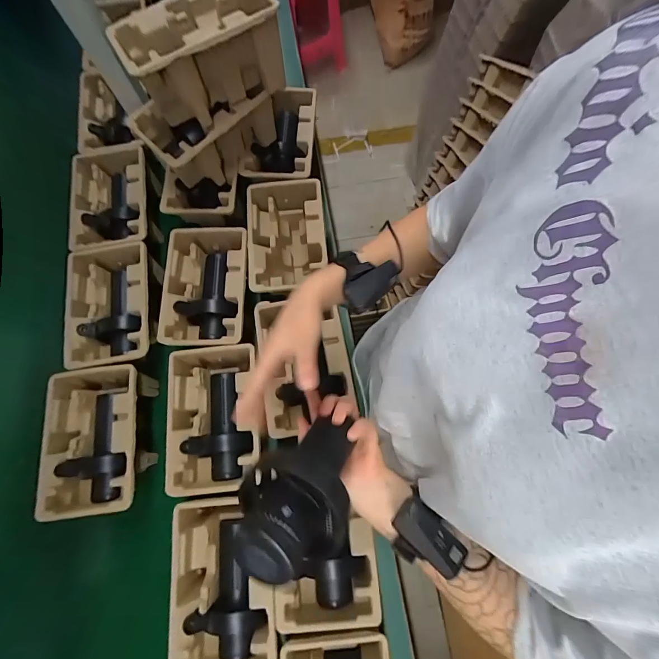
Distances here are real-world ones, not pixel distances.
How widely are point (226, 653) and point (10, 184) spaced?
3.961 ft

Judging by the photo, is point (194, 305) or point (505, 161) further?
point (194, 305)

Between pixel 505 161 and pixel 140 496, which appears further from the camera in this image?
pixel 140 496

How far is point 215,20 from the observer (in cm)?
48.7

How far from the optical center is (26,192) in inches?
36.51

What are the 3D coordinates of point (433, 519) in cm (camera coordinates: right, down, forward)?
(9.8, 17.9, 31.0)

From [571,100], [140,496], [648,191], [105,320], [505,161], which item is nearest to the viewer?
[648,191]

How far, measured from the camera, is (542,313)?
187 millimetres

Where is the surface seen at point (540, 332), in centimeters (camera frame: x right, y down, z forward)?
(12.1, 0.1, 18.9)

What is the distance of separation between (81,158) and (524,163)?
2.608 ft

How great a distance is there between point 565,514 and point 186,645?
0.54m

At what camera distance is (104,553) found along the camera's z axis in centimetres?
72.1

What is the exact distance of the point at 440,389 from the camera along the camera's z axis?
0.872 ft

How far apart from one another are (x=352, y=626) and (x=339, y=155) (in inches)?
67.06

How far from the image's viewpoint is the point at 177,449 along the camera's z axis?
51.7 cm

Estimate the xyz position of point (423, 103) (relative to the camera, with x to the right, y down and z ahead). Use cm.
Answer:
(36.2, -86.9, 126.6)

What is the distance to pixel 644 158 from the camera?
0.16 meters

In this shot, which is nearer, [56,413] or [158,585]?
[56,413]

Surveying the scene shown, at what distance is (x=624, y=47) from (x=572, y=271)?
118 mm

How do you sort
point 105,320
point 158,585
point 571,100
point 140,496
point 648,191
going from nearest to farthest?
point 648,191 → point 571,100 → point 105,320 → point 158,585 → point 140,496

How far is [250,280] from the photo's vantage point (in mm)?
590

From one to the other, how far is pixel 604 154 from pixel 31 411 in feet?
3.42

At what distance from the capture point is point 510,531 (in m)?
0.21
